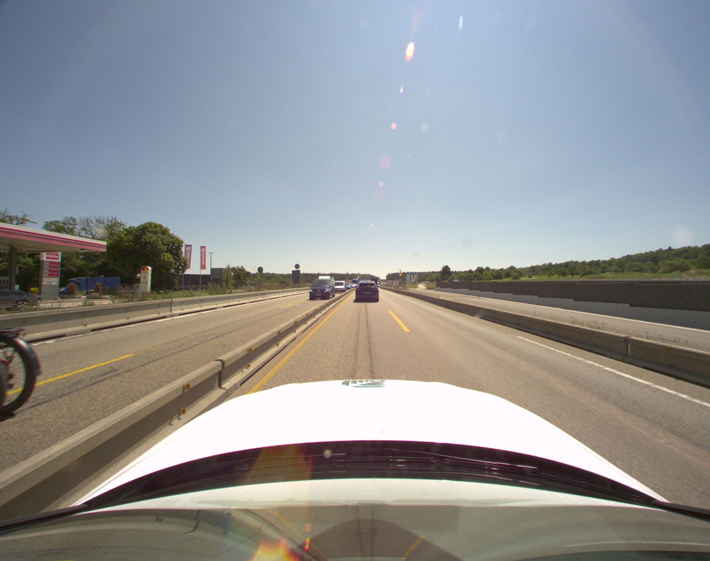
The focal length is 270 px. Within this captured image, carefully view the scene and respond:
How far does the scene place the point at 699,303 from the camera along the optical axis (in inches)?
1167

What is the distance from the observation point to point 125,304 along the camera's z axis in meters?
9.98

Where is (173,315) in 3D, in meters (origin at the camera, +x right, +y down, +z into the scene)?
(-8.65, 1.68, 12.33)

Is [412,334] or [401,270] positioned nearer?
[412,334]

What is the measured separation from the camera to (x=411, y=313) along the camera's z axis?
1269cm

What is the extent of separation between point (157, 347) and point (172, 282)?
41509mm

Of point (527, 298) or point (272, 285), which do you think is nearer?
point (272, 285)

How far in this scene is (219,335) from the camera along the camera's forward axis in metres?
7.98

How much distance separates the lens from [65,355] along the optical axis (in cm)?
276

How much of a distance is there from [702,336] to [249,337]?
1361 inches

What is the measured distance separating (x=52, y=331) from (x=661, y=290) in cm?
5149

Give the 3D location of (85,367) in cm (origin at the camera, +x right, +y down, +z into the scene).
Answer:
(-274, 87, 265)

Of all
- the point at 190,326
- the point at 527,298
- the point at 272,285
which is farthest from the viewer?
the point at 527,298

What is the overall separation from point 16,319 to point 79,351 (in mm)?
602

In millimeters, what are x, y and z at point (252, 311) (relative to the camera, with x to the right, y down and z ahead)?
(-5958, 1766, 14739)

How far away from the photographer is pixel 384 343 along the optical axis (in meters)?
6.51

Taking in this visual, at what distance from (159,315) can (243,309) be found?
4.79m

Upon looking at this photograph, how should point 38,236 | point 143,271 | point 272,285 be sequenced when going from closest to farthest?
point 38,236, point 272,285, point 143,271

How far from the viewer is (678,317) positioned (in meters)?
31.4

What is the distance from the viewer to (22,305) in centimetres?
260

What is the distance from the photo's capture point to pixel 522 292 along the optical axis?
63962mm

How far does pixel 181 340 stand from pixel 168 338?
84 centimetres

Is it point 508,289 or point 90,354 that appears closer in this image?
point 90,354
